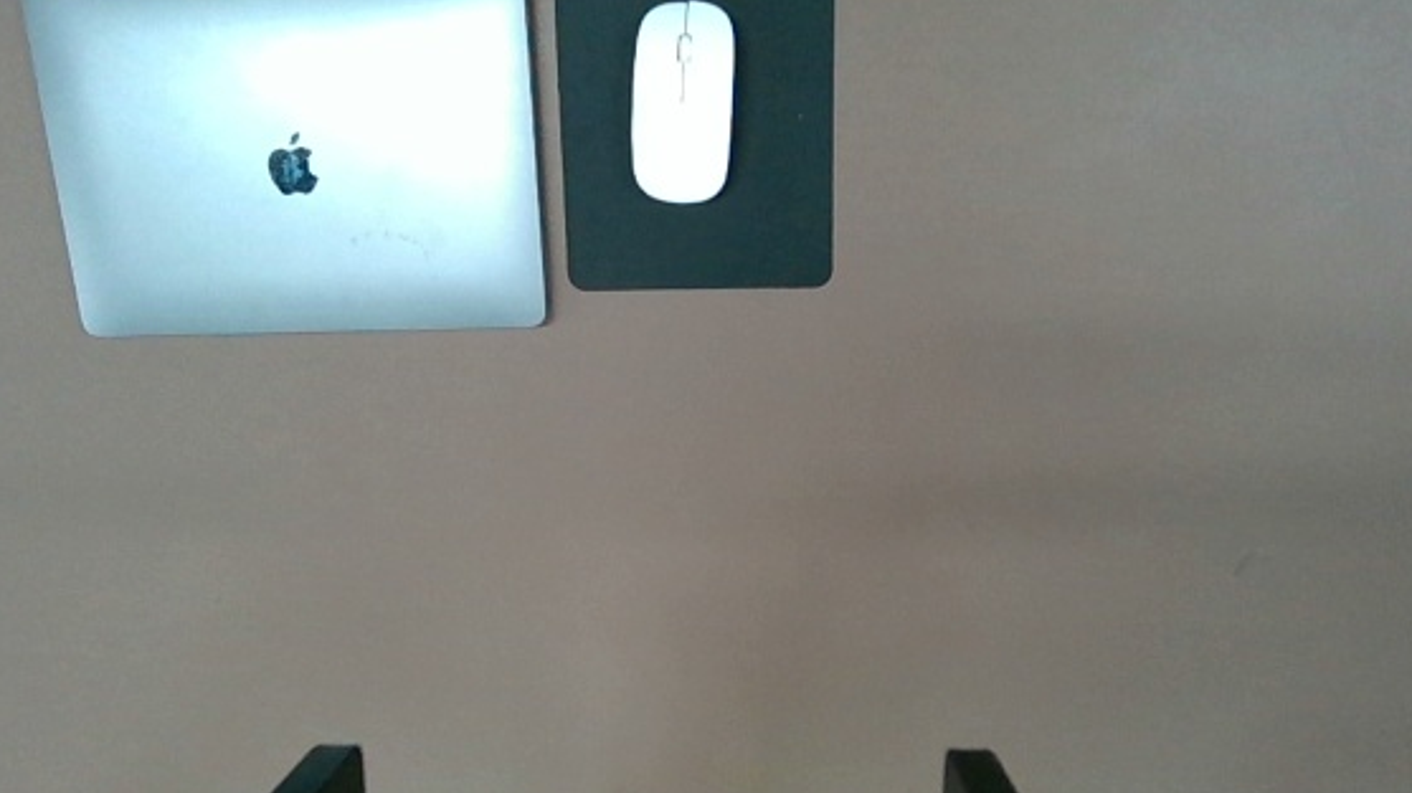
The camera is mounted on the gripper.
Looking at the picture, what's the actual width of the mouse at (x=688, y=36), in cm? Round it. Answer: Roughly 6 cm.
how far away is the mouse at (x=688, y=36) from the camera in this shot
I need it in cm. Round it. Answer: Around 56 cm.
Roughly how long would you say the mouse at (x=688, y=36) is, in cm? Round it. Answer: Around 11 cm, longest side.
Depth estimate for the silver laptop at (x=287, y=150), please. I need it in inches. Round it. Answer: About 23 in.
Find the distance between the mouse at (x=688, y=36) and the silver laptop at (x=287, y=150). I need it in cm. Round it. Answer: It comes to 25 cm.
